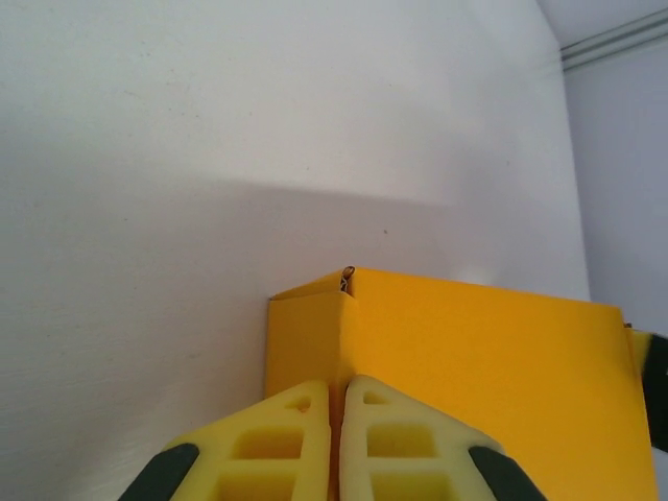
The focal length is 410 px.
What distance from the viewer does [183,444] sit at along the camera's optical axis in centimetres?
6.5

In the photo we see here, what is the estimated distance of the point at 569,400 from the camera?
0.144 m

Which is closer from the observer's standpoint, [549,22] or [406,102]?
[406,102]

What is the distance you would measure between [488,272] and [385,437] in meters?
0.235

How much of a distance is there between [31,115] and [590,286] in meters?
0.756

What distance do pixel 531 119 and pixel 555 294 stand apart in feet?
0.625

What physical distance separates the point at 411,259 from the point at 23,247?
0.157 m

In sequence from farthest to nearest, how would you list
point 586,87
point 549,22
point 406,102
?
point 586,87 → point 549,22 → point 406,102

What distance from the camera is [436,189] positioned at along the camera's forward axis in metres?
0.232

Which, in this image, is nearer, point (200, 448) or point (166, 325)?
point (200, 448)

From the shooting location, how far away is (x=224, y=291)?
11.6cm

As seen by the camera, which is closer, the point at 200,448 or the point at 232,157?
the point at 200,448

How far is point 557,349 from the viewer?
14.7 cm

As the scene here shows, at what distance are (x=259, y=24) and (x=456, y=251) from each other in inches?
6.46

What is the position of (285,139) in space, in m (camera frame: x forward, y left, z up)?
(0.141, 0.016, 0.038)

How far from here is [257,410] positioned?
76 mm

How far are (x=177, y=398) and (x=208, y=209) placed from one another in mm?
50

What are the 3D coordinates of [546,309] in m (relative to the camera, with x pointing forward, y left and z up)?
(0.148, -0.078, -0.021)

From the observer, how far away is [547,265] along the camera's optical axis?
1.383 feet

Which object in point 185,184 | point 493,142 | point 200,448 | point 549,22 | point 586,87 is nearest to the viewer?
point 200,448

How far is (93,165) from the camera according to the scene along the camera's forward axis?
0.092 meters

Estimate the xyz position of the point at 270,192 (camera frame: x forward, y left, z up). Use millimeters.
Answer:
(133, 19, 19)

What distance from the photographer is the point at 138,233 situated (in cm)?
9.8
